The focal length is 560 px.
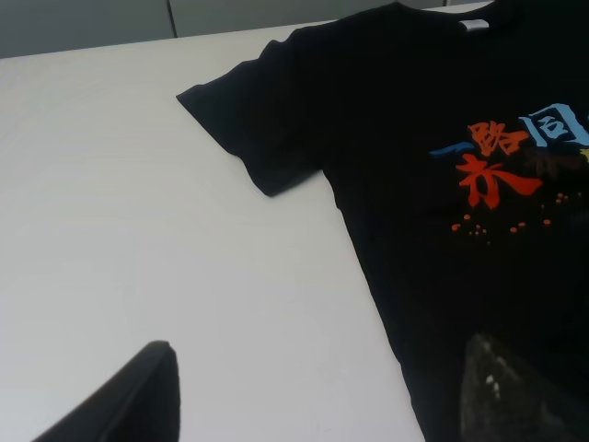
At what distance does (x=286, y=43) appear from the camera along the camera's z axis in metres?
0.645

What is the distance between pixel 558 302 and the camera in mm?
432

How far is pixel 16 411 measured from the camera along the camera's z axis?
38.9 cm

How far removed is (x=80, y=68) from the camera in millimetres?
638

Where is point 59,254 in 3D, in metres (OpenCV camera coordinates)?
(-0.197, 0.031, 0.473)

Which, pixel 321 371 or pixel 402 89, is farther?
pixel 402 89

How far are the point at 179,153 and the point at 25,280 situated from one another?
17.8 centimetres

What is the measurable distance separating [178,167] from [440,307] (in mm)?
272

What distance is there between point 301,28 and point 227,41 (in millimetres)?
89

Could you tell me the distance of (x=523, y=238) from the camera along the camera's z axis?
471 millimetres

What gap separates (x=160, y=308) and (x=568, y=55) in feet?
1.688

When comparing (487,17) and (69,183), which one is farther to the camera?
(487,17)

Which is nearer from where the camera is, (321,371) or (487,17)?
(321,371)

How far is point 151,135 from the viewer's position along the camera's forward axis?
0.563 metres

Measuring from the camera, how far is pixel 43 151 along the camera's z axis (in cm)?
55.2

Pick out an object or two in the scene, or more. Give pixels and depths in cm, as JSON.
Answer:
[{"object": "shirt", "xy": [396, 121], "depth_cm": 56.4}]

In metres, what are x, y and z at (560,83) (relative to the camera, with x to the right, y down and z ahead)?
(0.281, -0.142, 0.596)

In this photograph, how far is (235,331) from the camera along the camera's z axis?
425 mm
